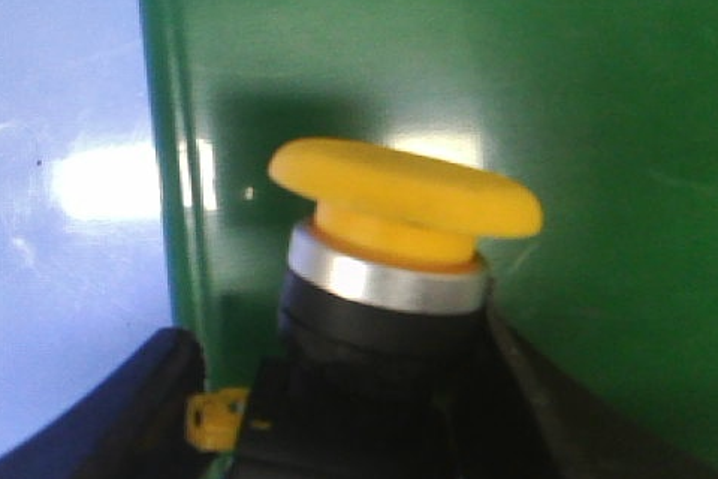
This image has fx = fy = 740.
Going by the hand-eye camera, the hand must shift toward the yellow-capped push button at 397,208 up.
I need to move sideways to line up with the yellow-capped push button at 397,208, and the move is 1 centimetre to the right.
